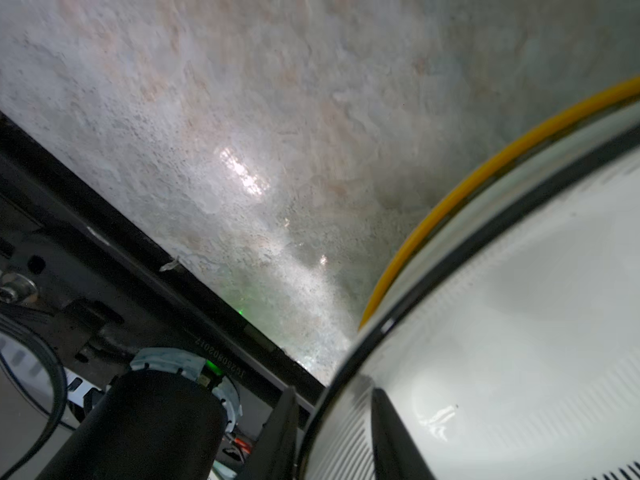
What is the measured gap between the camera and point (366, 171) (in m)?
0.11

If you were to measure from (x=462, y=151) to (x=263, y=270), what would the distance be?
0.10m

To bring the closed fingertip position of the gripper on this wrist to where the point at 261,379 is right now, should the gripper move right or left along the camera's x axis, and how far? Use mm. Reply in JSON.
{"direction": "left", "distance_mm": 37}

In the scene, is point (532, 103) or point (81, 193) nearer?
point (532, 103)

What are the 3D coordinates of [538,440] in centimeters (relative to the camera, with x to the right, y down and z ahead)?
(10.6, 9.1, 12.4)

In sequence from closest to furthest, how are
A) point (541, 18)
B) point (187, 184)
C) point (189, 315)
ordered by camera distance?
point (541, 18) → point (187, 184) → point (189, 315)

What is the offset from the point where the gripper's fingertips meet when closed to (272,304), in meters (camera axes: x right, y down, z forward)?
(-0.027, -0.022, 0.046)

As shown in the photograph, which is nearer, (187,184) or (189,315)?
(187,184)

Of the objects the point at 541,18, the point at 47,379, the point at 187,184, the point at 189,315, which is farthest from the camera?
the point at 47,379

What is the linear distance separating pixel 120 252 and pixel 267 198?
78mm

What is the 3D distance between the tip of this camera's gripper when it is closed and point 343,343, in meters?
0.05

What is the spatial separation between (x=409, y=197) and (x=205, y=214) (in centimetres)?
8.9

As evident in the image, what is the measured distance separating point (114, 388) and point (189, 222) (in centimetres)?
8.8

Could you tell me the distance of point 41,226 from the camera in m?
0.13

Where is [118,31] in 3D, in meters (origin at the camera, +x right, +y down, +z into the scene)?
(-0.070, -0.067, 0.097)

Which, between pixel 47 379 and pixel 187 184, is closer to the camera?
pixel 187 184

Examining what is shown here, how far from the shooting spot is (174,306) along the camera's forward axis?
144 millimetres

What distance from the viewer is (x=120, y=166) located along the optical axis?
0.12 meters

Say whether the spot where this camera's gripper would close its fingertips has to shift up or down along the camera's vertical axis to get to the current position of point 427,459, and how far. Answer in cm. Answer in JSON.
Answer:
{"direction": "down", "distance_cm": 4.3}

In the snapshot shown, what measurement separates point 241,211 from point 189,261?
37 mm

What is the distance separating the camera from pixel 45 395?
0.575 ft

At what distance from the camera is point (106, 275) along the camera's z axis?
13.3 cm

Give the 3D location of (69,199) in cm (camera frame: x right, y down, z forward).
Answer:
(-11.3, -1.7, 12.6)

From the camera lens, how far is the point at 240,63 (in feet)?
0.32

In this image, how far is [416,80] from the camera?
0.10 m

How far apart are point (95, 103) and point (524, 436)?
0.753ft

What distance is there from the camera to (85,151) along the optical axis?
115mm
